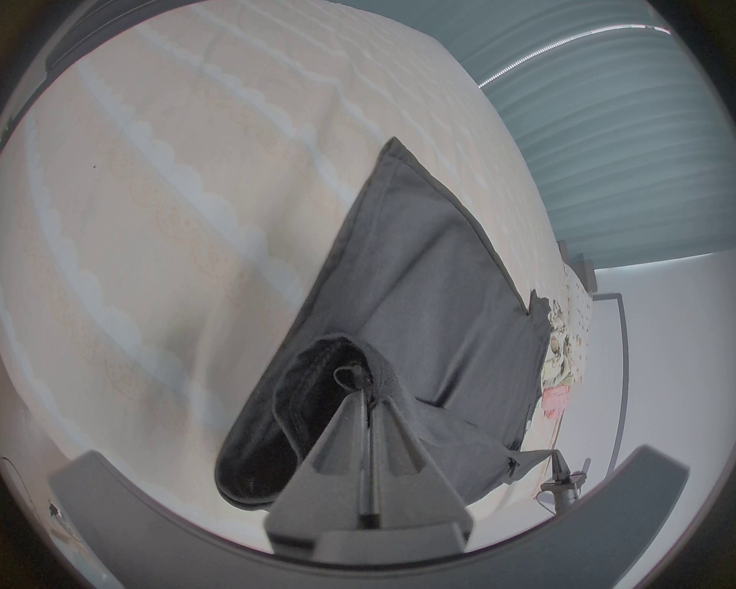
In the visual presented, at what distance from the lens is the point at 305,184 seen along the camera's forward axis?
115 millimetres

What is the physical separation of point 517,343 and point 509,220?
24.0cm

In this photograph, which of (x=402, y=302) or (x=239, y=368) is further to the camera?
(x=402, y=302)

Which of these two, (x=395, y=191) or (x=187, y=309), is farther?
(x=395, y=191)

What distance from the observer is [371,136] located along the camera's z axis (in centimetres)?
15.1

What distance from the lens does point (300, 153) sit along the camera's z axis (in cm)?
11.3

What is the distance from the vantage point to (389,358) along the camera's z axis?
0.135 meters

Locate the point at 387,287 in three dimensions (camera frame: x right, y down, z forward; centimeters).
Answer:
(1.4, -0.5, 13.7)

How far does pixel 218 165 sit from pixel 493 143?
24.46 inches

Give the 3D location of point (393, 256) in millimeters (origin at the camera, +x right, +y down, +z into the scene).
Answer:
(18, -27, 141)

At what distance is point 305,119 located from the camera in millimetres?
116

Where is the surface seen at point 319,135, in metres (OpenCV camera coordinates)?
(-0.036, -0.119, 0.122)

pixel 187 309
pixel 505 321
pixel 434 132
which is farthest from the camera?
pixel 505 321

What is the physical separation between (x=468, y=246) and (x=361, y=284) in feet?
0.505

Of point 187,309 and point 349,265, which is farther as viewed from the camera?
point 349,265

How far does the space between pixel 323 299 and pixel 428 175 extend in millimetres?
164

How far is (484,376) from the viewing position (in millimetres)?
215

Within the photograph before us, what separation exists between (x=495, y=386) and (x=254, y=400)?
0.956ft

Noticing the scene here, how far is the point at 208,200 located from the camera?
0.271 feet

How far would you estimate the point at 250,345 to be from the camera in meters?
0.092

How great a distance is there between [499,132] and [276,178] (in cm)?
83.4

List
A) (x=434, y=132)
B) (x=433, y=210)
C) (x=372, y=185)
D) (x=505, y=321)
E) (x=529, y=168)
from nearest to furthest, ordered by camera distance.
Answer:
(x=372, y=185) → (x=433, y=210) → (x=434, y=132) → (x=505, y=321) → (x=529, y=168)

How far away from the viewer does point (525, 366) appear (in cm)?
32.1
